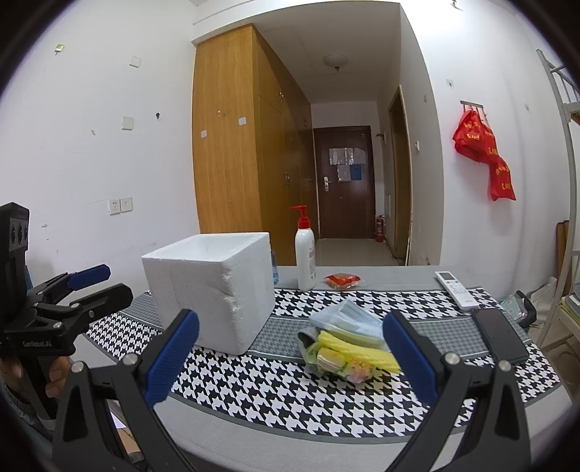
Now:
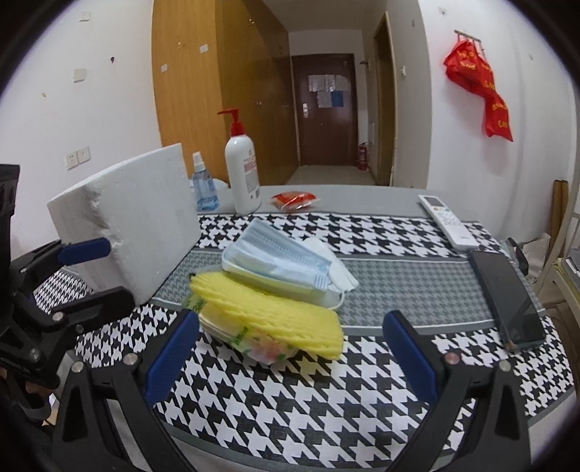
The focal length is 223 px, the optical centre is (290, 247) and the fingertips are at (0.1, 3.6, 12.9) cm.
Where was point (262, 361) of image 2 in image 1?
[354, 381]
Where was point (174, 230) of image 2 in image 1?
[264, 300]
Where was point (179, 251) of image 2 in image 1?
[264, 316]
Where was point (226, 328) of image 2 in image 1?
[336, 363]
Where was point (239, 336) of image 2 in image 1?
[343, 367]
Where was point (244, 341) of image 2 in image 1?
[346, 369]
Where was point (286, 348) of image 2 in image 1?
[369, 372]
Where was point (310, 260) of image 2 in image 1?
[375, 323]
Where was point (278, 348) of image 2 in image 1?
[364, 372]
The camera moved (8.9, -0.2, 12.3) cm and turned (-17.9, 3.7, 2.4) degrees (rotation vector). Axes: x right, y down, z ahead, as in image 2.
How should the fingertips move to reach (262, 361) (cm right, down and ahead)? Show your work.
In image 1: (354, 381)
Lens distortion: too large to triangulate
Depth by eye: about 14.9 cm
Right of the camera: about -2.1 cm
Down from the camera: about 8.4 cm
Offset = (right, down, depth) - fingertips = (-2.1, 8.4, 14.9) - (0.1, 3.6, 12.9) = (-2.2, 4.8, 2.0) cm
Would closing now pinch that exact spot? no
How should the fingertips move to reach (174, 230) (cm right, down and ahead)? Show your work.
In image 1: (264, 300)
Lens distortion: too large to triangulate
Depth by eye: about 28.3 cm
Right of the camera: about -16.2 cm
Down from the camera: about -2.3 cm
Offset = (right, down, depth) - fingertips = (-16.2, -2.3, 28.3) - (0.1, 3.6, 12.9) = (-16.3, -5.9, 15.4) cm
Would closing now pinch that exact spot? no
